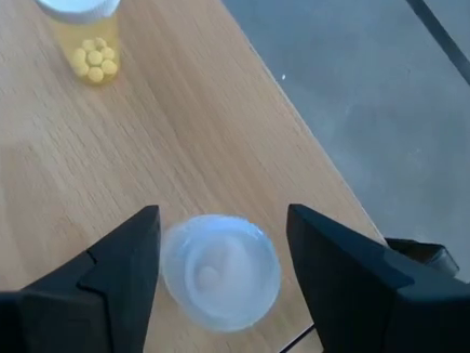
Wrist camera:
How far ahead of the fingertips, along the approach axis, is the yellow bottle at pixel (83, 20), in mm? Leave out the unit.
19
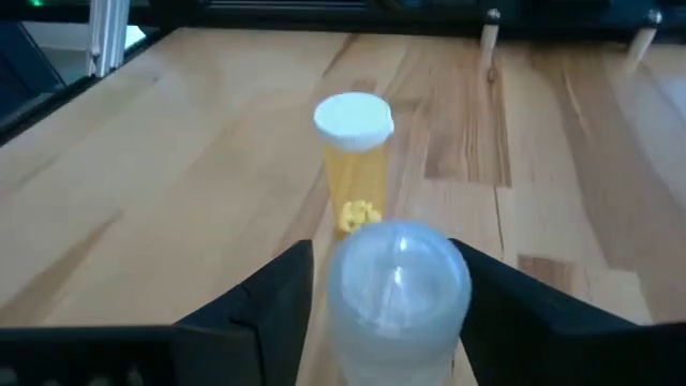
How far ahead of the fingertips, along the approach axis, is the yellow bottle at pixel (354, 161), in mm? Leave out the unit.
20
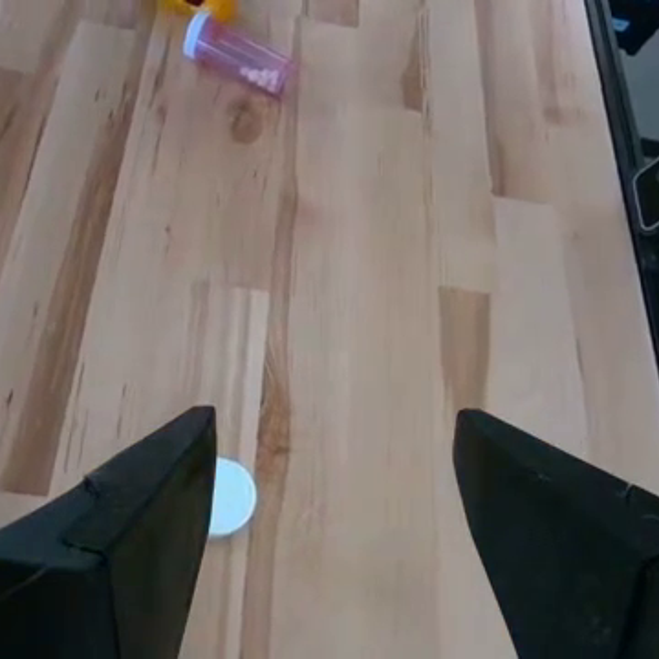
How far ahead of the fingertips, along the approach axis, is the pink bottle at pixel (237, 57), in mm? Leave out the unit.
303
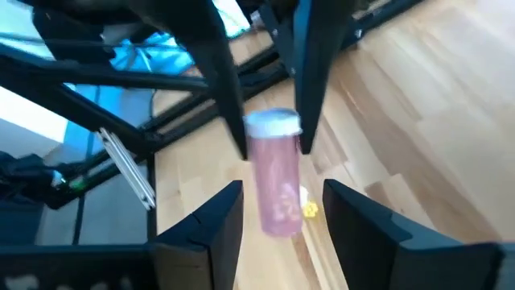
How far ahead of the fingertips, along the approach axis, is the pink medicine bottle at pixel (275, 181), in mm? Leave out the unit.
14
